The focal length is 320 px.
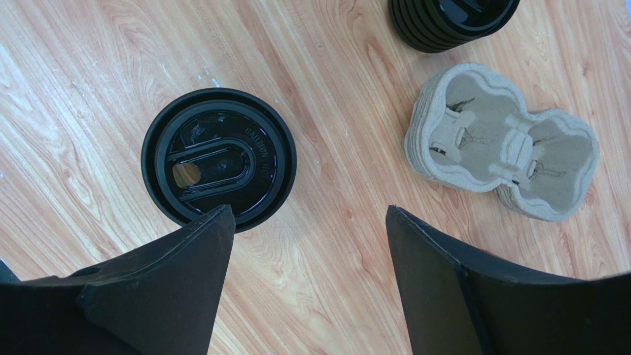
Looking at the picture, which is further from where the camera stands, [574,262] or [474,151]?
[574,262]

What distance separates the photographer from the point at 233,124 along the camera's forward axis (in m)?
0.177

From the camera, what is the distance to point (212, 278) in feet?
0.385

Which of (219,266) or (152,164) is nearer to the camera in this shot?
(219,266)

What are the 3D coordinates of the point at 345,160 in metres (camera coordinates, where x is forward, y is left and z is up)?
(0.316, -0.034, 0.016)

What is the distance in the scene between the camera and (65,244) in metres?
0.255

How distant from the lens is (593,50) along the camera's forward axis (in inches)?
15.37

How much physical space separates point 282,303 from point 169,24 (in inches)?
10.69

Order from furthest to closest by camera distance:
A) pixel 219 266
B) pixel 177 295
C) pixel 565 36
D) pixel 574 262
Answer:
pixel 574 262
pixel 565 36
pixel 219 266
pixel 177 295

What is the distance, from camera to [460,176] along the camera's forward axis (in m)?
0.280

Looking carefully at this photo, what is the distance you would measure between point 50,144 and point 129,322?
248 millimetres

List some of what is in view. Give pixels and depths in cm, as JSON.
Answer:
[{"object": "cardboard cup carrier", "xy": [504, 140], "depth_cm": 29.2}]

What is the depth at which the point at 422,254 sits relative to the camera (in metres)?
0.102

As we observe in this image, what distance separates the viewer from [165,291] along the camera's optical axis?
81 mm

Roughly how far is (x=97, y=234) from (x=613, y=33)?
2.016 feet

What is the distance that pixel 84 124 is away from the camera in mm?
248

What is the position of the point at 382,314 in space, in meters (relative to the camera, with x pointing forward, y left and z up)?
(0.353, -0.079, -0.154)
